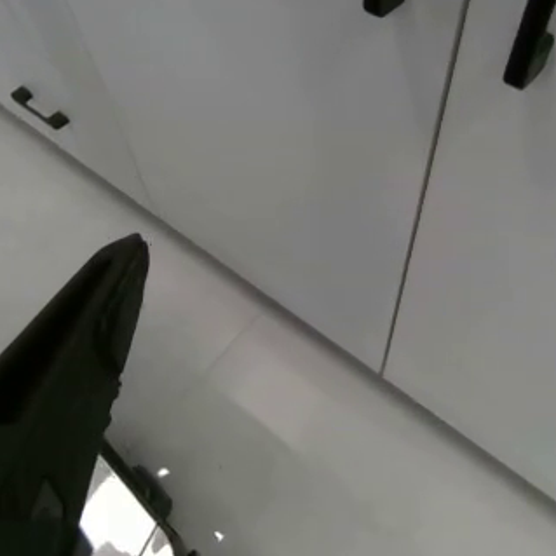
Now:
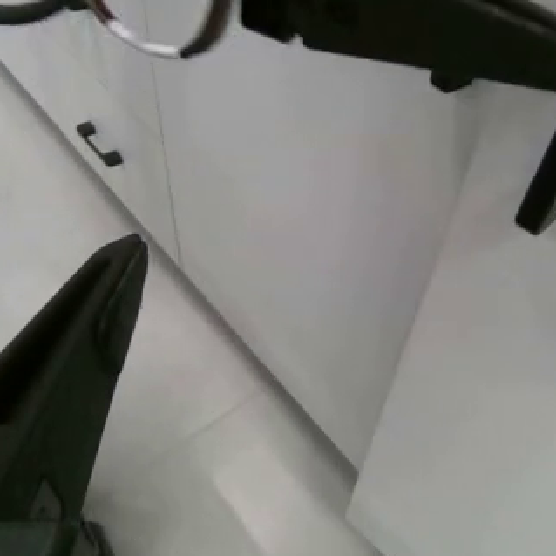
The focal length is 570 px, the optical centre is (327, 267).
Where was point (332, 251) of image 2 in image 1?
[303, 177]
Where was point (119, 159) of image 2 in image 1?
[64, 119]
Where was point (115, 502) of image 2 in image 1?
[150, 446]
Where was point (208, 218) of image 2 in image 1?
[171, 163]
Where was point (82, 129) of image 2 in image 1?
[18, 96]
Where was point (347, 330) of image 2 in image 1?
[333, 247]
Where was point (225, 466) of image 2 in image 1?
[245, 389]
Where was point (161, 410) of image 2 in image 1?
[172, 352]
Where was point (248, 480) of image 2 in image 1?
[269, 396]
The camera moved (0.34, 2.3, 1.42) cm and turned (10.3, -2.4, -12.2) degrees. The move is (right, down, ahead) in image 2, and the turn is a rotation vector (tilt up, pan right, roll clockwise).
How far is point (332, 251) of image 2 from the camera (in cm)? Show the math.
Match in image 1: (303, 177)
Lens distortion: small
With the camera's turn undone = (303, 177) rotated by (-10.3, 2.4, 12.2) degrees = (335, 279)
Shift in y = 279 - 251 = 28 px
Pixels from centre = 279 - 267 = 12 px
Depth = (focal length · move down - pixels from centre · move ahead) / shift = (570 · 2.3 - 12 · 1.42) / 28 = (1311 - 17.04) / 28 = 1293.96 / 28 = 46.2 cm
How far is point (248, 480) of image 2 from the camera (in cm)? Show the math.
Match in image 1: (269, 396)
Lens distortion: small
With the camera's turn undone = (269, 396) rotated by (-10.3, 2.4, 12.2) degrees = (252, 494)
Shift in y = 494 - 480 = 14 px
Pixels from centre = 494 - 267 = 227 px
Depth = (focal length · move down - pixels from centre · move ahead) / shift = (570 · 2.3 - 227 · 1.42) / 14 = (1311 - 322.34) / 14 = 988.66 / 14 = 70.6 cm
